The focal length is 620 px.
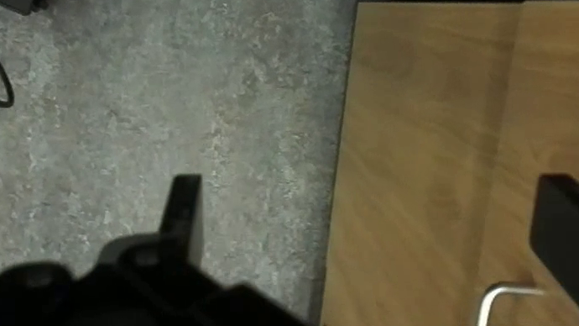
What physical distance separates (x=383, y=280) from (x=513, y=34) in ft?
1.178

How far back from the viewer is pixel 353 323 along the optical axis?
2.769 ft

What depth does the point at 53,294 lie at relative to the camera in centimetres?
10.4

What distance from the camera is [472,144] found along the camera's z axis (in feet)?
1.655

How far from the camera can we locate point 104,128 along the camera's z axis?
1066mm

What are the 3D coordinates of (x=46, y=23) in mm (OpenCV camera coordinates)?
(-414, -238, 1010)

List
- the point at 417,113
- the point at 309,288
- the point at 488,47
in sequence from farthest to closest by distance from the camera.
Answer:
the point at 309,288 → the point at 417,113 → the point at 488,47

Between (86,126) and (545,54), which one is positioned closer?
(545,54)

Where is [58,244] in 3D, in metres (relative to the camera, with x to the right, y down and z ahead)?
(-0.423, 0.149, 1.111)

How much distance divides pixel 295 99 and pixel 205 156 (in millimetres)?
191

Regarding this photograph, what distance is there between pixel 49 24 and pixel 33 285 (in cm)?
101.0

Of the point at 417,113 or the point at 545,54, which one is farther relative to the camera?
the point at 417,113

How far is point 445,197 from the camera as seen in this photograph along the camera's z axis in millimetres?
554

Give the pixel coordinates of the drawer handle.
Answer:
(487, 307)

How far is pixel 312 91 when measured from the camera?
1.086m

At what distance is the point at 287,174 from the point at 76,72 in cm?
41.3

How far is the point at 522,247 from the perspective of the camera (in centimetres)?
40.0

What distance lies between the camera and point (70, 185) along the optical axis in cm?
108.5
